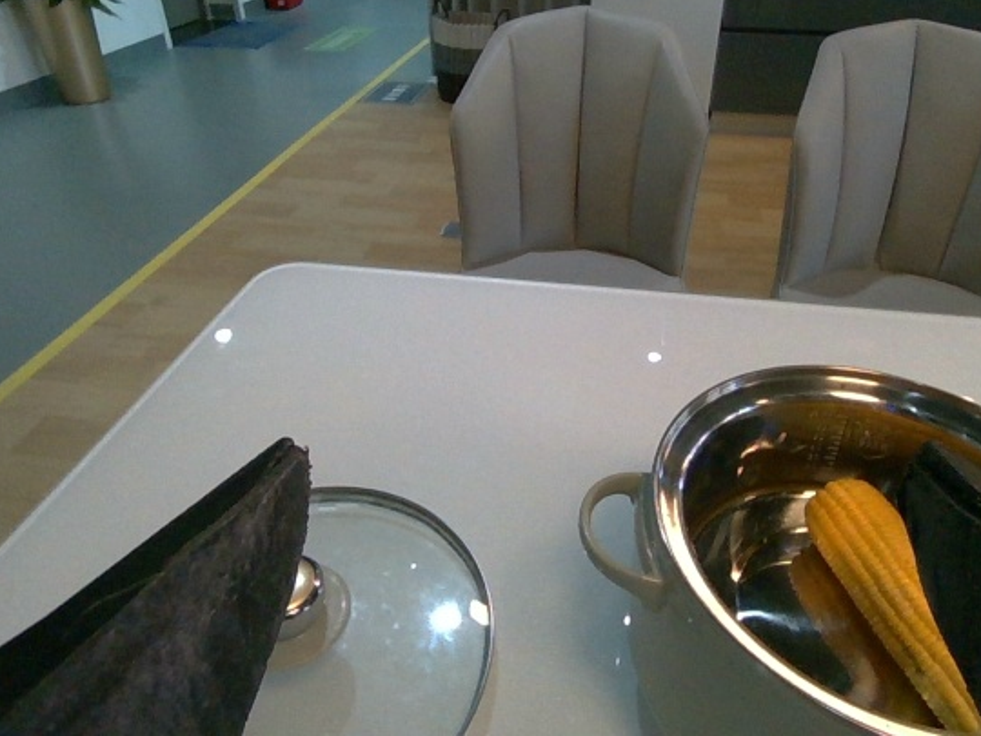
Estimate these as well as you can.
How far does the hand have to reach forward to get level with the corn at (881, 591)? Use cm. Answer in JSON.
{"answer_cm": 18.5}
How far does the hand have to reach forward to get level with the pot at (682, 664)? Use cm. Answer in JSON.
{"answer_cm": 13.2}
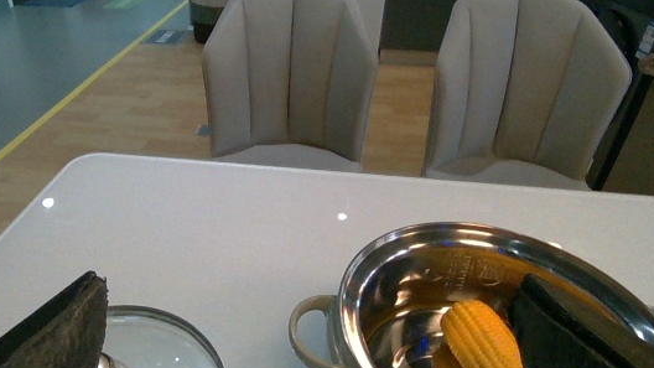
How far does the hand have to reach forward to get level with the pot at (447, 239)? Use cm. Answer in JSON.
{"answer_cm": 28.8}
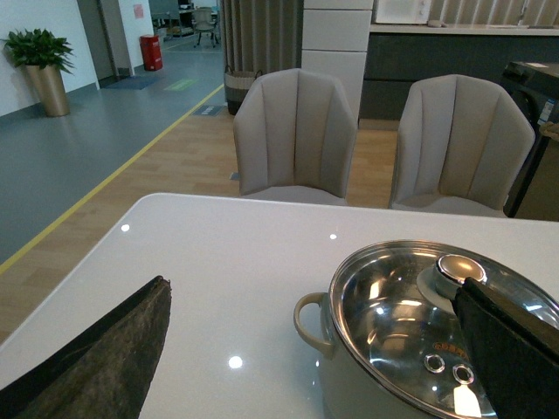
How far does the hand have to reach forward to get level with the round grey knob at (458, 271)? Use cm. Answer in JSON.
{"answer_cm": 17.7}
